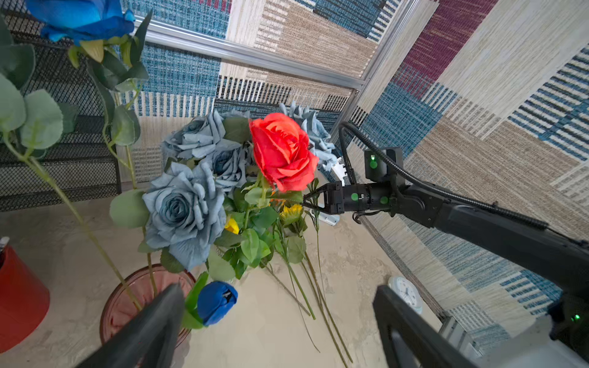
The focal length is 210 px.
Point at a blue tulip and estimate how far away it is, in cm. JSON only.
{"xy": [217, 297], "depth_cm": 18.9}
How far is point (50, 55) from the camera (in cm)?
33.6
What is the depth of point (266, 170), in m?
0.20
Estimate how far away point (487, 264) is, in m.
0.58
